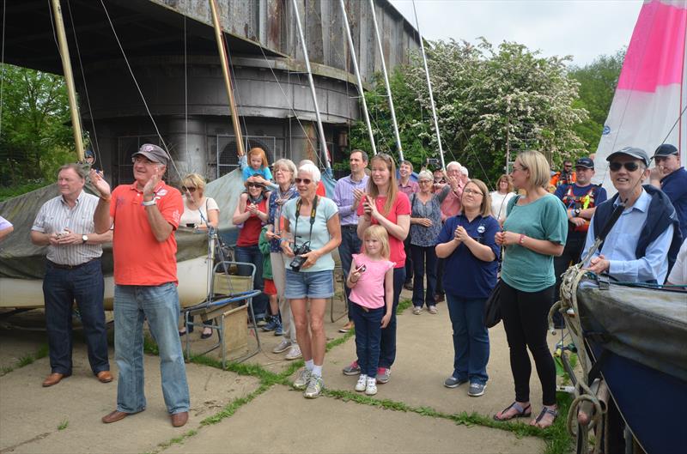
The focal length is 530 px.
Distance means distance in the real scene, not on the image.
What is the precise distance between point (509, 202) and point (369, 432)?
1.97 metres

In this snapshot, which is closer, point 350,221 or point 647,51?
point 647,51

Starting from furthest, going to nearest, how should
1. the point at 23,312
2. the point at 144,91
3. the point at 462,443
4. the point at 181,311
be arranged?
1. the point at 144,91
2. the point at 23,312
3. the point at 181,311
4. the point at 462,443

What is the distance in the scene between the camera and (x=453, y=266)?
4.43m

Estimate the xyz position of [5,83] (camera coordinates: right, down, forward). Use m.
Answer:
(-17.26, -7.33, 27.09)

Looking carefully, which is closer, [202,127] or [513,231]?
[513,231]

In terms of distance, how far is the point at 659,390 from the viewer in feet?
6.48

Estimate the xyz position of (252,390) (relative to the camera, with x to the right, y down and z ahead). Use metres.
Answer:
(-0.79, 1.42, 4.62)

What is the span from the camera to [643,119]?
4195mm

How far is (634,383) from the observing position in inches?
81.7

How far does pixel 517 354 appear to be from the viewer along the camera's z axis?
386 centimetres

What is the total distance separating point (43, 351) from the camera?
5.64 meters

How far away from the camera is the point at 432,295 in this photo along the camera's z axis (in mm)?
7176

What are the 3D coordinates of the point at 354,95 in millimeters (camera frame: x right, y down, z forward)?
(332, -4068, 16422)

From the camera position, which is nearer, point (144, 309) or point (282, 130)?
point (144, 309)

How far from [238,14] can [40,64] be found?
5926mm

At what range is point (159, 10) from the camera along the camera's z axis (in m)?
10.2

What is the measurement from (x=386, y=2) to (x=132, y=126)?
1019 centimetres

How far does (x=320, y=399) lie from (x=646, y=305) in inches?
115

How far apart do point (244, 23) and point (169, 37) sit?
176 cm

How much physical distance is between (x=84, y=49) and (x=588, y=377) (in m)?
14.3

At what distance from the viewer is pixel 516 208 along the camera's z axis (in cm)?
381

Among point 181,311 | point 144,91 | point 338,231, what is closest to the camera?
point 338,231
